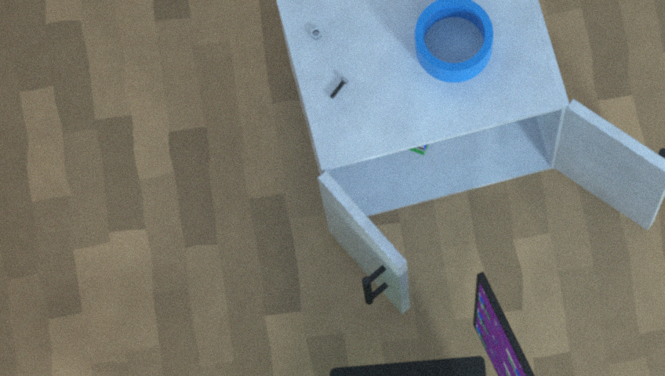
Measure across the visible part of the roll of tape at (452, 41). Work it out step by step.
Real size ≈ 9.5 cm
Endpoints: (415, 41), (492, 41)
Apparent size = 492 - 415 = 77 px
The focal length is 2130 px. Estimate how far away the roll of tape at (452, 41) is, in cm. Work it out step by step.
Distance = focal length * real size / apparent size = 2130 * 9.5 / 77 = 262.8 cm
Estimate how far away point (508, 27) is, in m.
2.655
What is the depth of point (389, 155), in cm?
291.6
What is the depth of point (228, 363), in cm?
286.3
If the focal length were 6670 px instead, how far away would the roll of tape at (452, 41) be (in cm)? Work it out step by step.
Distance = focal length * real size / apparent size = 6670 * 9.5 / 77 = 822.9 cm
